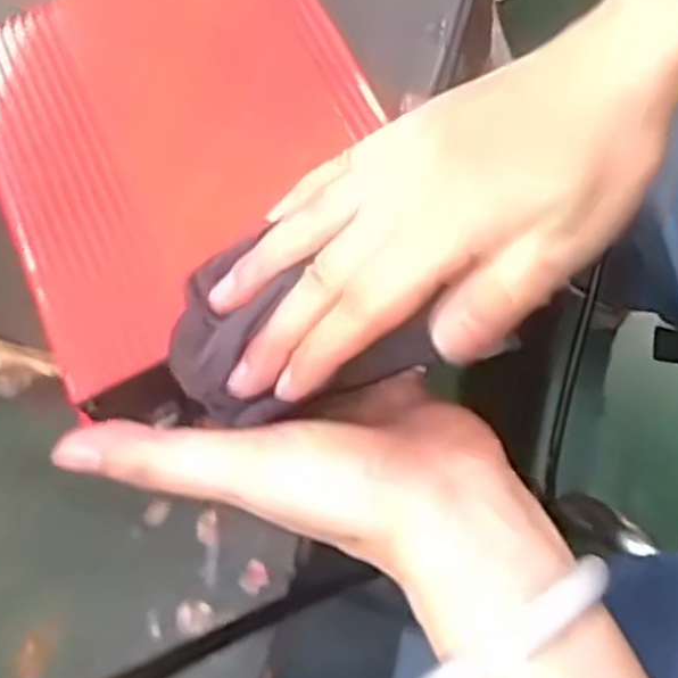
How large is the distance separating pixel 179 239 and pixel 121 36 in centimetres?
9.6

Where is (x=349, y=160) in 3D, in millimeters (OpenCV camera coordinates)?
(4, -63, 319)

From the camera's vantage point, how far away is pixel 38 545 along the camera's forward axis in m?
0.38

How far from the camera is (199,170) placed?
359 mm

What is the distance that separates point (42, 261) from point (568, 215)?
0.19m

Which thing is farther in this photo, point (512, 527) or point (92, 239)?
point (92, 239)

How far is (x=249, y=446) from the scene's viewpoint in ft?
0.99

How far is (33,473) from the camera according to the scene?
1.290ft

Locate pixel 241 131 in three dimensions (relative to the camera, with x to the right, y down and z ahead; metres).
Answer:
(-0.038, -0.083, 0.363)

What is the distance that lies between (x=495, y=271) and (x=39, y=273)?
16.5cm

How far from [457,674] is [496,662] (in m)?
0.01

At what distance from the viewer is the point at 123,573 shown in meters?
0.38

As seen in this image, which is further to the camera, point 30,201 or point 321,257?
point 30,201

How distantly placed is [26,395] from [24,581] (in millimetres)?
73

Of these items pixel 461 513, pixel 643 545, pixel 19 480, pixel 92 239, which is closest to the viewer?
pixel 461 513

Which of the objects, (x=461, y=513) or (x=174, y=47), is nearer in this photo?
(x=461, y=513)

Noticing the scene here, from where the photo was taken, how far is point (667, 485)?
105.7cm

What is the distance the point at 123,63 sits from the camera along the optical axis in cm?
37.3

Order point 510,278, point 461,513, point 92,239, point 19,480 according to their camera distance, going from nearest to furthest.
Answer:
point 510,278 < point 461,513 < point 92,239 < point 19,480

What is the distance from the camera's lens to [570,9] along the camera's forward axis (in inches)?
50.01

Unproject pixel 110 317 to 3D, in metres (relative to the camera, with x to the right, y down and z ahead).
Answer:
(-0.077, -0.009, 0.331)

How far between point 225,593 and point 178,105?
0.19 metres

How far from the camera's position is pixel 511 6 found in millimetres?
1279
